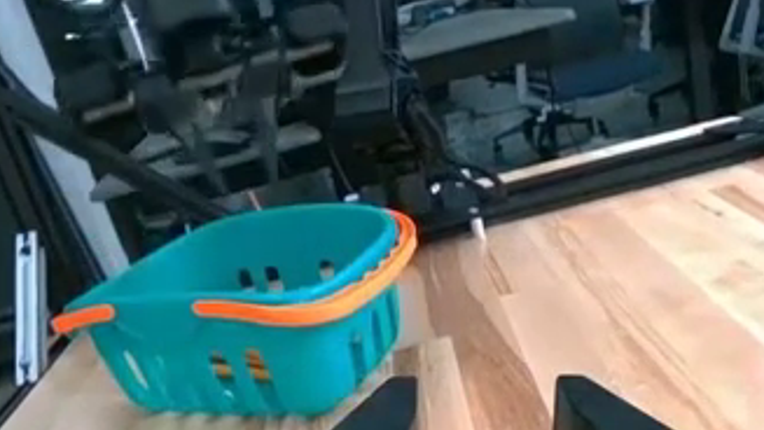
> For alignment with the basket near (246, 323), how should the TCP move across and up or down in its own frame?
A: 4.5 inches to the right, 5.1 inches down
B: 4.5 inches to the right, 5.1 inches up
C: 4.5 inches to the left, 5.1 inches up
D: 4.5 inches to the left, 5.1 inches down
D
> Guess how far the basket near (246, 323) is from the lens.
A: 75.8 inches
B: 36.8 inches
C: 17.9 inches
C
